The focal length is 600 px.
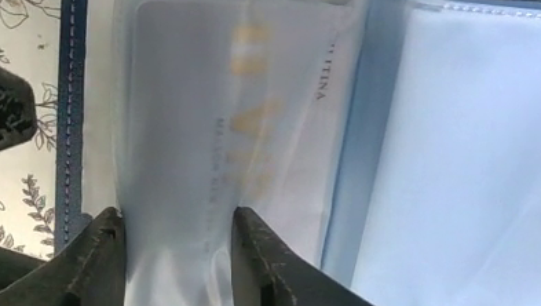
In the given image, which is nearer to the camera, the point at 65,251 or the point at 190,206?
the point at 65,251

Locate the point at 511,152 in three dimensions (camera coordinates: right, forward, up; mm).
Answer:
(57, 152, 0)

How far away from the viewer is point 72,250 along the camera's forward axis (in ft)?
0.36

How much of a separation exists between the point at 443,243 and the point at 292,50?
0.06 meters

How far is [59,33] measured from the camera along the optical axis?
14.9 centimetres

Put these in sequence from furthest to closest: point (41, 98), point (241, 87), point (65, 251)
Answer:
point (41, 98), point (241, 87), point (65, 251)

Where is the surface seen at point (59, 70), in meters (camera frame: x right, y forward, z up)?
(-0.056, 0.152, 0.022)

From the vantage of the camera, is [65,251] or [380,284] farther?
[380,284]

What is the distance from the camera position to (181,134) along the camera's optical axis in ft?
0.48

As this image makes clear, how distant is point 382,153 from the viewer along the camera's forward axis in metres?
0.15

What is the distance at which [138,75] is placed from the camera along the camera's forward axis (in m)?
0.14

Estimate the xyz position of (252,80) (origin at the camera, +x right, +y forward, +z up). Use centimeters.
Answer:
(-0.5, 14.4, 1.7)

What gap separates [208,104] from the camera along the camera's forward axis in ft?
0.47

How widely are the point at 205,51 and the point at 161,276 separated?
0.06m

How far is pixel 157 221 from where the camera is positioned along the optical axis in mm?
154

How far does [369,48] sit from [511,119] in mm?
37

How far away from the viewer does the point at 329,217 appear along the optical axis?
167 mm

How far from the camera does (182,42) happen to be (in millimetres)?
138

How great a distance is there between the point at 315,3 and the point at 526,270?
88mm

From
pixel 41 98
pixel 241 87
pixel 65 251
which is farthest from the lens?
pixel 41 98

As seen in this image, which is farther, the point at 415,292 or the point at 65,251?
the point at 415,292

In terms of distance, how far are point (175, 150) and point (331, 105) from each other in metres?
0.04

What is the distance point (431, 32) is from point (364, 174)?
4.0 cm
